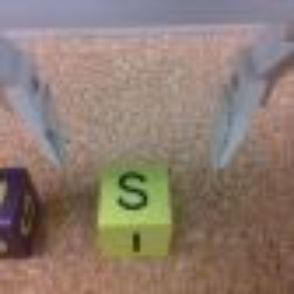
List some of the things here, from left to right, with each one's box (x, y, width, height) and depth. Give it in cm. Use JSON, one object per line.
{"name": "purple letter cube", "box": [0, 168, 38, 91], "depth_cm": 17.4}
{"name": "yellow-green letter cube", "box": [98, 164, 74, 95], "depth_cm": 17.0}

